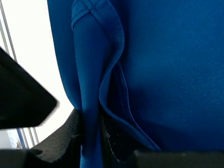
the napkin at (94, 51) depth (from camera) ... 11.5 cm
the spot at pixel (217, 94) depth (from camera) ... 9.5 cm
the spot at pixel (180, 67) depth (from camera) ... 10.2 cm
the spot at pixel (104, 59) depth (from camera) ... 11.9 cm
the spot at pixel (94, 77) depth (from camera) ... 11.9 cm
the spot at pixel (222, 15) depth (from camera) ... 8.5 cm
